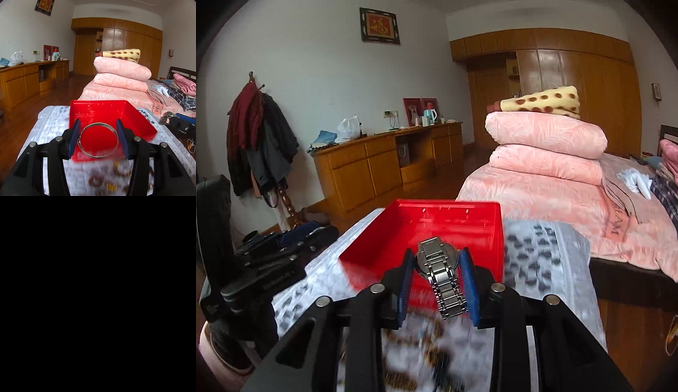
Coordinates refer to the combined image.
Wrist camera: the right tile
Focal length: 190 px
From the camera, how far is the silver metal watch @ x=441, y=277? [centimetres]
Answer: 10.1 centimetres
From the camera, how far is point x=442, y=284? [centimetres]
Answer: 9.9 centimetres
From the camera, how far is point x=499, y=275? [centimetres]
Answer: 21.0 centimetres
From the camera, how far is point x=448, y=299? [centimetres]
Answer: 9.3 centimetres
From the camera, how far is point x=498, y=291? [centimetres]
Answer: 6.8 centimetres
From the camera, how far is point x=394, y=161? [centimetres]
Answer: 189.0 centimetres
